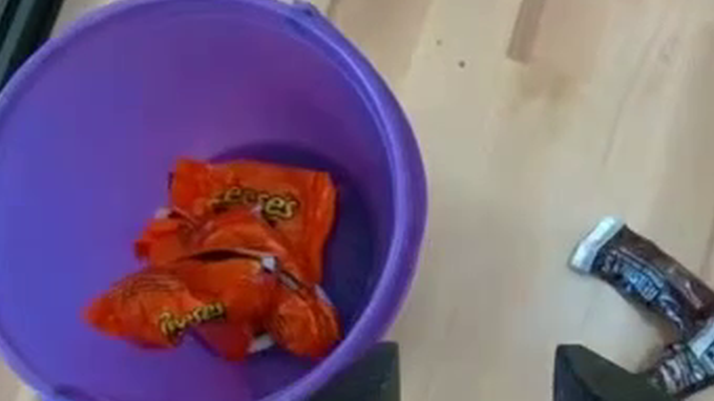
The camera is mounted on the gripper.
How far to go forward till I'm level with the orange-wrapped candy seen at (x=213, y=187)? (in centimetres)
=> 20.9 centimetres
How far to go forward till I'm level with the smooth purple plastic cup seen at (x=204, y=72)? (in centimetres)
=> 18.1 centimetres
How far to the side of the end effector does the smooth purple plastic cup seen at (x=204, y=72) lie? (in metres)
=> left: 0.095 metres
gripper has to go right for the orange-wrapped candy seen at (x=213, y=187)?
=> no
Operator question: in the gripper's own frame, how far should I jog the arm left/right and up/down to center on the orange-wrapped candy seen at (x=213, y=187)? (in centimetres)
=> left: 10.6 centimetres, then down: 2.3 centimetres
